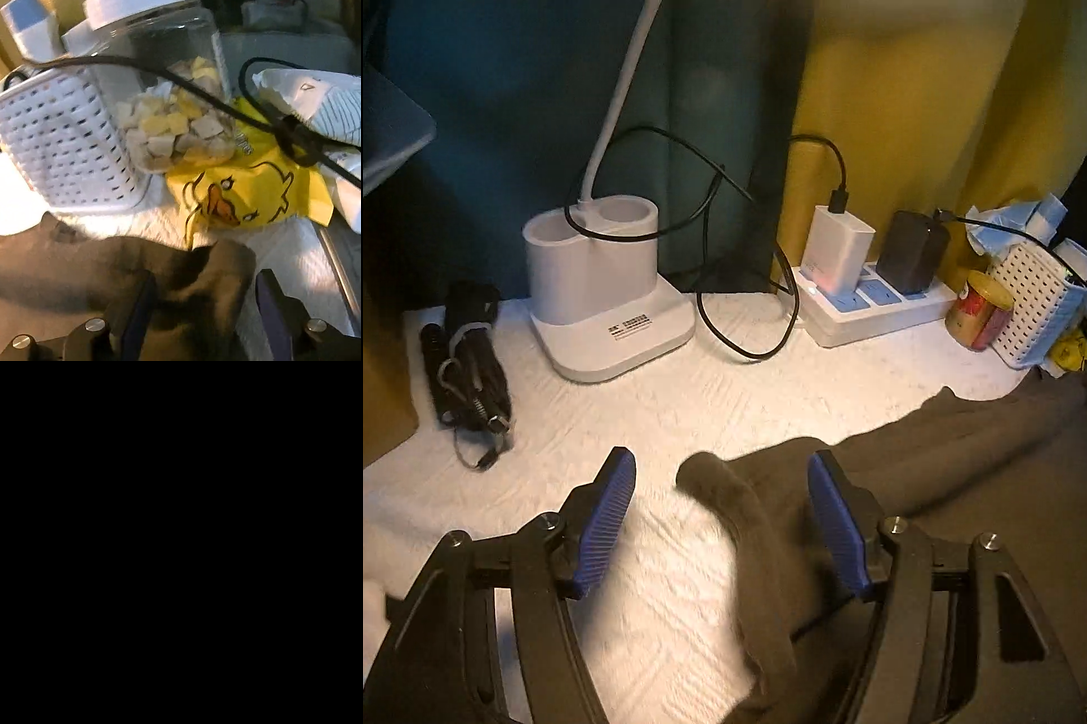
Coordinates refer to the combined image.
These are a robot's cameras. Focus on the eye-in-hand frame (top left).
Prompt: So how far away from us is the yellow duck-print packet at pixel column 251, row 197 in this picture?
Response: Roughly 13.1 centimeters.

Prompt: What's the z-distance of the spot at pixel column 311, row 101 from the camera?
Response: 9.5 centimeters from the camera.

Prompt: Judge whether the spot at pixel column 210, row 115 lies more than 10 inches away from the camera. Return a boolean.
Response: false

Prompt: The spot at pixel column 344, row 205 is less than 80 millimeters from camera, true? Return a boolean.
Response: false

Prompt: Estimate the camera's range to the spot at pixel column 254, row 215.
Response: Looks like 13.4 centimeters.

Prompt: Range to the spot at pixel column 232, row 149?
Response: That's 14.3 centimeters.

